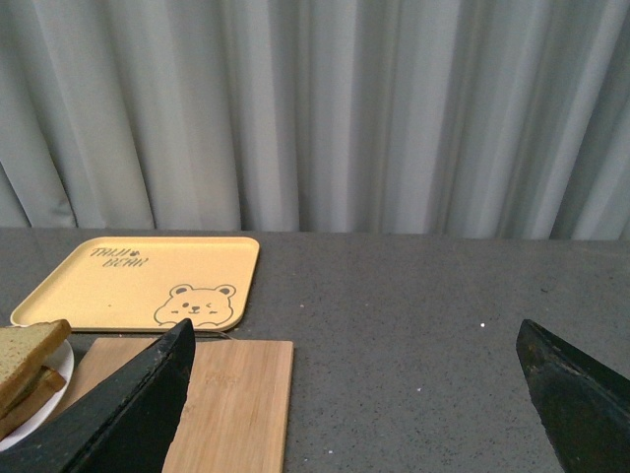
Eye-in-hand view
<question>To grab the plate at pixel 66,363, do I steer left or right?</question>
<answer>left</answer>
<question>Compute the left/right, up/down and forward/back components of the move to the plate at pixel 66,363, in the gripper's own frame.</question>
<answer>10.9 in left; 10.0 in down; 8.7 in forward</answer>
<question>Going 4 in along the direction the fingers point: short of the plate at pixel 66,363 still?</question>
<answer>yes</answer>
